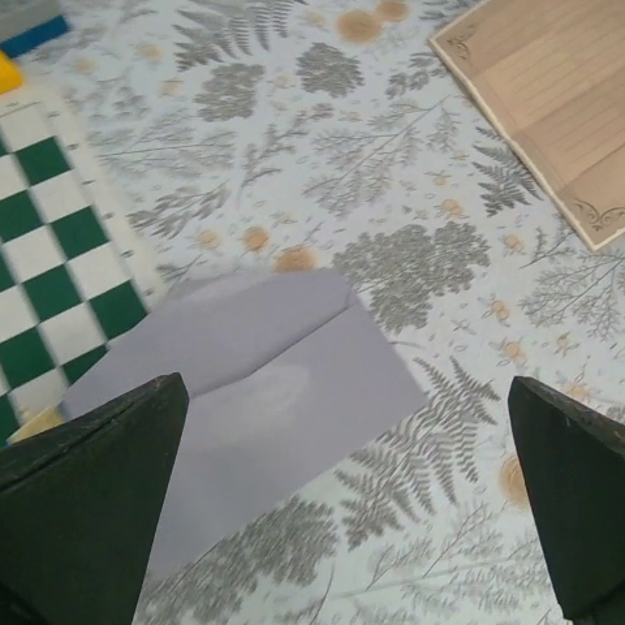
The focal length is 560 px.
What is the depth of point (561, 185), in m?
0.48
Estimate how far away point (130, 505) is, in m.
0.11
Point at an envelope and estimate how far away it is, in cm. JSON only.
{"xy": [300, 383], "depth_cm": 39.2}
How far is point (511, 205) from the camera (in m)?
0.48
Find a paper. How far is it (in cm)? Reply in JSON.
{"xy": [613, 107], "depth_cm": 48.4}
